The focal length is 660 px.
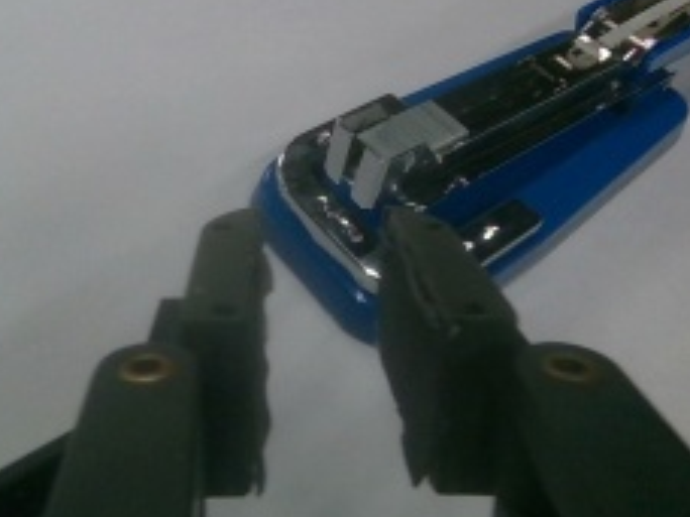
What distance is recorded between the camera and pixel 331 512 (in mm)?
127

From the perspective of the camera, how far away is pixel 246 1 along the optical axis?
0.721ft

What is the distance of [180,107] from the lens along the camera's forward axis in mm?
184

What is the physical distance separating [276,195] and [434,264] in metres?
0.074

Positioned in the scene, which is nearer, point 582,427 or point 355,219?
point 582,427

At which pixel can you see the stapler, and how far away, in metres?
[509, 146], 0.161 metres

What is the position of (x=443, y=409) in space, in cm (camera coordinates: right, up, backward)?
(1.1, -1.7, -7.9)

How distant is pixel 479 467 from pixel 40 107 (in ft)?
0.498

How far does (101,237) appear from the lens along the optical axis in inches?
6.01

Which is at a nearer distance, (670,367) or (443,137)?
(443,137)

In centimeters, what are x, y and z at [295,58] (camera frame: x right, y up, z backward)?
(-1.6, 6.4, -20.6)

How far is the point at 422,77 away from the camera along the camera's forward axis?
0.696ft

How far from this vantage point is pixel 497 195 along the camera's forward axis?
164 millimetres

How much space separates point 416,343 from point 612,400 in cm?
2.4

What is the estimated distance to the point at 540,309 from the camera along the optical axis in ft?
0.542

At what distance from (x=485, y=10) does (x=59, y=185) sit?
16.5 cm

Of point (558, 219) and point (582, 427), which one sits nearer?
point (582, 427)

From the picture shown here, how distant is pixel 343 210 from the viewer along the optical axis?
148 mm
